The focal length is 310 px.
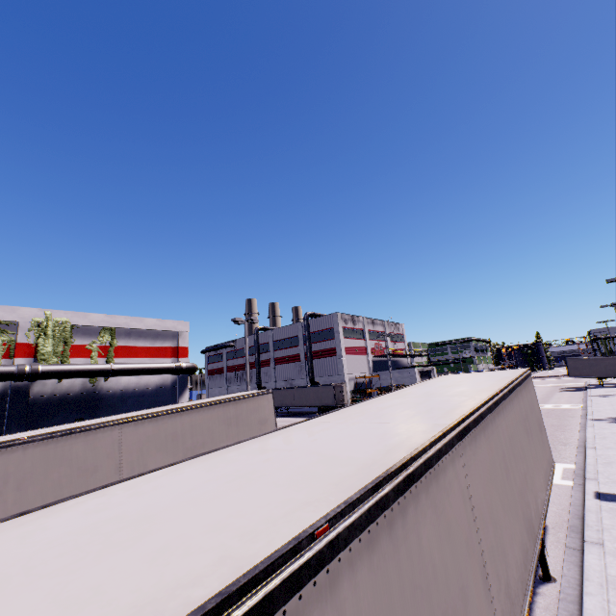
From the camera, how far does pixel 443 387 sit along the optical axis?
7.82 m

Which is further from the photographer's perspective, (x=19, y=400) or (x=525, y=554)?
(x=19, y=400)

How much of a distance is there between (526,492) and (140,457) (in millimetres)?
12278

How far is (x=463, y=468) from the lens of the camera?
378 cm

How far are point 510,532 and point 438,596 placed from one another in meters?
2.79

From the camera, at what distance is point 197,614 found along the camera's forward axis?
128 centimetres

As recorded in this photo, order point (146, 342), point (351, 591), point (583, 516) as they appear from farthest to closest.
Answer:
point (146, 342) > point (583, 516) > point (351, 591)

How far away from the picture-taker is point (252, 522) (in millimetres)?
2062

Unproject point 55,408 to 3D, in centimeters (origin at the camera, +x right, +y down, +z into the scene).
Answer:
(-1742, 693, 2123)

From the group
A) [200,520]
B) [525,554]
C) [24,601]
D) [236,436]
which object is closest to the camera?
[24,601]

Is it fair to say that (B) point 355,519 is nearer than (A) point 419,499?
Yes

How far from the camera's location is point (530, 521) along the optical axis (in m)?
5.60

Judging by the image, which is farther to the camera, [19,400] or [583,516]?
[19,400]

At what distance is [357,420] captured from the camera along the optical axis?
5082mm

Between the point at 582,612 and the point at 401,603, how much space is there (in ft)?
18.8

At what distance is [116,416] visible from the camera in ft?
43.0

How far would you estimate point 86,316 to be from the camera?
2356 centimetres

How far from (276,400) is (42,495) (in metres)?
38.5

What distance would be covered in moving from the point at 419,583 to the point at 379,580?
0.63m

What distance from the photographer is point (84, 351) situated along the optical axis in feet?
76.1

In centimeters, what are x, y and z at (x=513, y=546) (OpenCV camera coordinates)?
(303, 351, 454)

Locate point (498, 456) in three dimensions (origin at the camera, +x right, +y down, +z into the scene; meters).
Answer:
(3.07, 2.40, 4.98)

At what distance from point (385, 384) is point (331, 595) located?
53.2 metres
